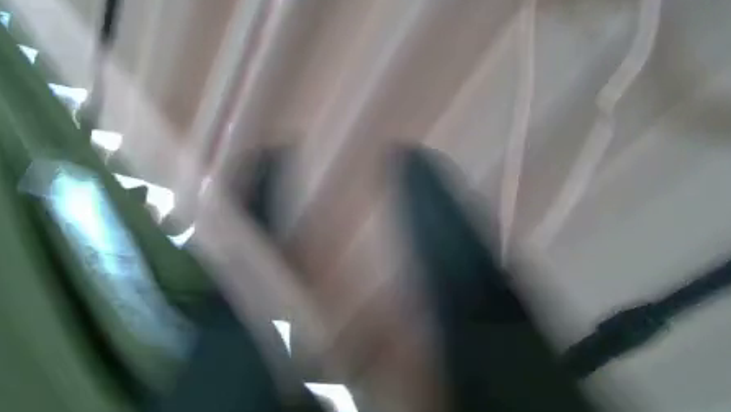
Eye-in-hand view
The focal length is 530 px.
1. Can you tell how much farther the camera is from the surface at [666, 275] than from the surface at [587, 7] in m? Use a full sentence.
Relative to the camera, the surface at [666, 275] is deeper than the surface at [587, 7] by 0.087 metres.
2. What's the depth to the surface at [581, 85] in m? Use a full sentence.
The surface at [581, 85] appears at a camera distance of 0.572 metres.
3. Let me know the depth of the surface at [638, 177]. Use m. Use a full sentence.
The surface at [638, 177] appears at a camera distance of 0.584 metres.
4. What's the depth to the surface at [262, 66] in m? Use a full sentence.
Seen from the camera, the surface at [262, 66] lies at a depth of 0.778 metres.
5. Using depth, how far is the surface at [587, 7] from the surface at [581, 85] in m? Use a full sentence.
The real-world distance between the surface at [587, 7] and the surface at [581, 85] is approximately 0.080 metres.
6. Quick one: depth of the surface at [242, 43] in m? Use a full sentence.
From the lens, the surface at [242, 43] is about 0.771 metres away.
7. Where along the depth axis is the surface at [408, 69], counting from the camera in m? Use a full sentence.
From the lens, the surface at [408, 69] is about 0.674 metres away.
